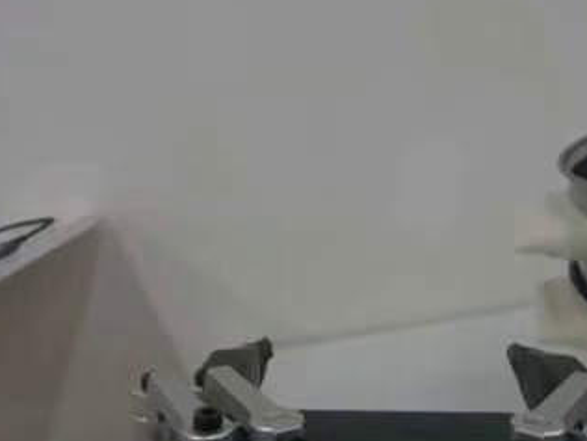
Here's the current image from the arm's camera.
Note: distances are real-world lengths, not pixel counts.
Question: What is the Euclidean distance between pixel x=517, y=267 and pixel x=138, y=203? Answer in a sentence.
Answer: Measured point to point, pixel x=517, y=267 and pixel x=138, y=203 are 43.6 centimetres apart.

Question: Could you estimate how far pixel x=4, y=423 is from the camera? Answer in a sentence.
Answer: The camera's distance to pixel x=4, y=423 comes out to 83.8 centimetres.

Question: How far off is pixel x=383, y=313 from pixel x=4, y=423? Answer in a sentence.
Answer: Between pixel x=4, y=423 and pixel x=383, y=313, the distance is 51.3 centimetres.

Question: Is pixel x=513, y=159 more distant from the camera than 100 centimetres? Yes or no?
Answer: no

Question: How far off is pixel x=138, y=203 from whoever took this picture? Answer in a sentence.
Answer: The camera sees pixel x=138, y=203 at a depth of 72.5 centimetres.

